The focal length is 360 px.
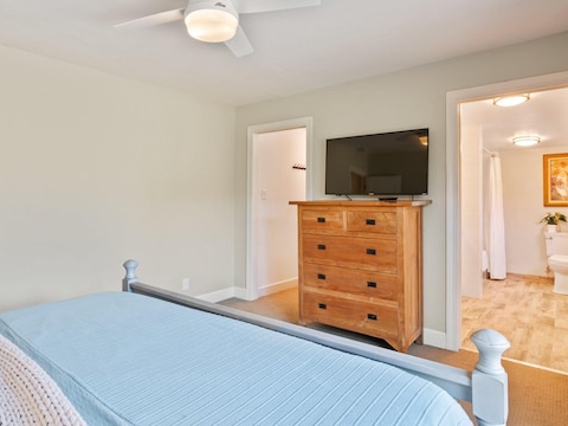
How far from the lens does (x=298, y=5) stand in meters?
1.68

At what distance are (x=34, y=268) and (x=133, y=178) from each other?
1.11 meters

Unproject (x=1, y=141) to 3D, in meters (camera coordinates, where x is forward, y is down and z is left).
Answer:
(2.50, -0.52, 2.06)

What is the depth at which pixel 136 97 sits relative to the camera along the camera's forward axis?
10.9 feet

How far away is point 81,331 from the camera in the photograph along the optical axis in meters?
1.38

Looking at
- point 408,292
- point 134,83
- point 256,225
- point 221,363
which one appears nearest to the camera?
point 221,363

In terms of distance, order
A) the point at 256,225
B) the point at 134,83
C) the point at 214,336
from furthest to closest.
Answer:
the point at 256,225
the point at 134,83
the point at 214,336

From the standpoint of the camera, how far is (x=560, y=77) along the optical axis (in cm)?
250

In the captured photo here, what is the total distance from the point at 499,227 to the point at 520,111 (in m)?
2.34

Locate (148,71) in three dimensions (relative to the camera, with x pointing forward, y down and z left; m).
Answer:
(3.09, -1.25, 1.20)

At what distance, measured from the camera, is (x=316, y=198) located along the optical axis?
367cm

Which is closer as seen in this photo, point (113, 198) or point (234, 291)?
point (113, 198)

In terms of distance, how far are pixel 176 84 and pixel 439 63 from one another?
2.37m

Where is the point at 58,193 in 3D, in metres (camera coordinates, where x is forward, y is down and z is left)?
(2.82, -0.16, 1.84)

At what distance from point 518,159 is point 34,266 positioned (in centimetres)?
682

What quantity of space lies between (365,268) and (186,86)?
244cm

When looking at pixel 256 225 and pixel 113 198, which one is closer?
pixel 113 198

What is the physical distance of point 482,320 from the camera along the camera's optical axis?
3.61m

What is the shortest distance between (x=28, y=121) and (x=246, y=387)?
275 cm

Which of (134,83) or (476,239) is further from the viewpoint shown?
(476,239)

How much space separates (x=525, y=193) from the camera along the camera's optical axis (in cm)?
596

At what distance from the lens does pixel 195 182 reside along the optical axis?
3.89m

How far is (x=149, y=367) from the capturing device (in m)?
1.09
